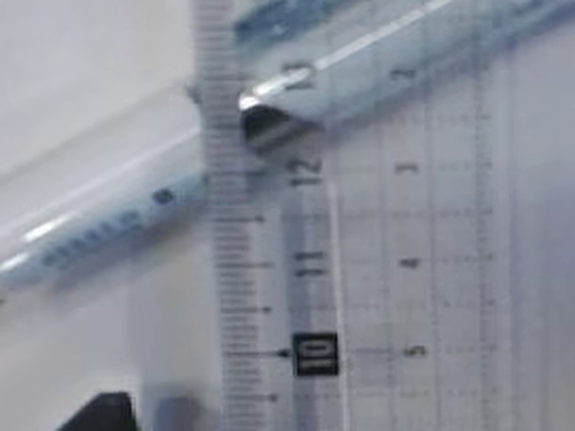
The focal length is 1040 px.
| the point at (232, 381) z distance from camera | 12.5 cm. |
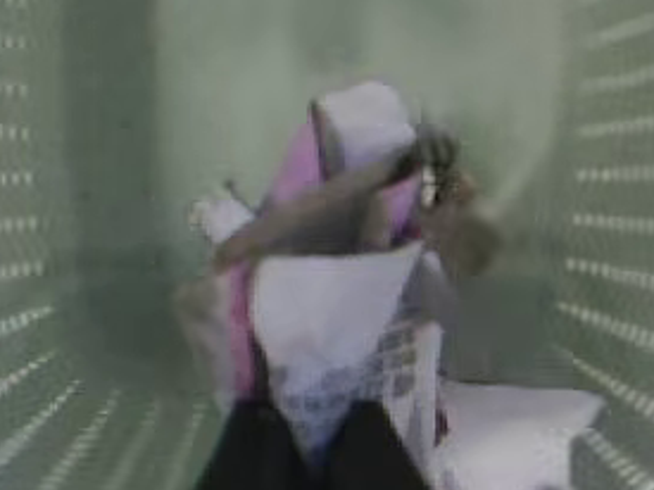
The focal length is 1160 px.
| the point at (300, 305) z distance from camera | 11.1 cm. |
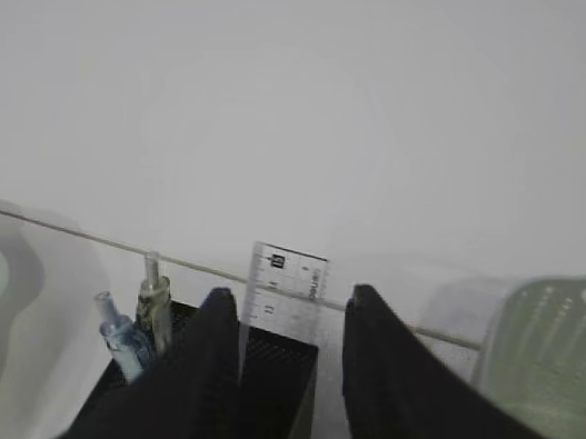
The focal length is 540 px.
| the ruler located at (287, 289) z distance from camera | 20.2 cm. |
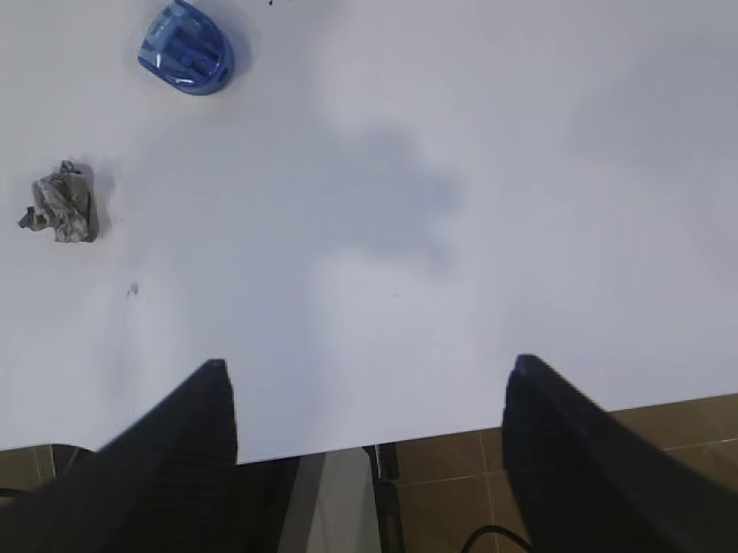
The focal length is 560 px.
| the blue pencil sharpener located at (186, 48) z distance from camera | 26.6 cm. |
